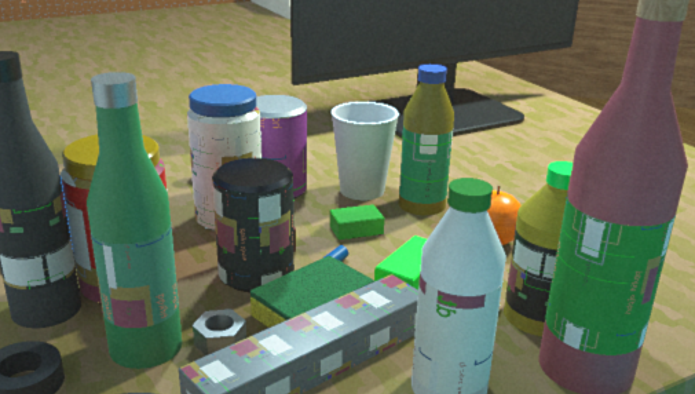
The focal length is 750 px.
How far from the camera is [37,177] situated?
591 mm

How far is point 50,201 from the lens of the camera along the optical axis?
0.61 metres

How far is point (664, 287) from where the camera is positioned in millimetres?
728

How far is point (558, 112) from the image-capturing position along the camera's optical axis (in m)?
1.20

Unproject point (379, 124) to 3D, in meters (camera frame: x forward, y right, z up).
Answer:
(0.840, 0.035, 0.081)

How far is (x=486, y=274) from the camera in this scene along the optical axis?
0.51 meters

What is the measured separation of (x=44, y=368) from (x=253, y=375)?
0.17m

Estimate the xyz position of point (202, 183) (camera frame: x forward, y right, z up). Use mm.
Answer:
(783, -152, 14)

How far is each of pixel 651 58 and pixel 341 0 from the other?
0.58 metres

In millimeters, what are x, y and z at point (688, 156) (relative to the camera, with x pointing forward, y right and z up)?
(1042, 473, 56)

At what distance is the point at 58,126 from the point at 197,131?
1.413 feet

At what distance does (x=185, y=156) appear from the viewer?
1.00m

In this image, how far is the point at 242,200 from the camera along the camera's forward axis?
65.6 cm

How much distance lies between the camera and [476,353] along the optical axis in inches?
21.26

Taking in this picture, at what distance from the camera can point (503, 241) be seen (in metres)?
0.78

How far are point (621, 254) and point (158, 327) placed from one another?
35.3cm
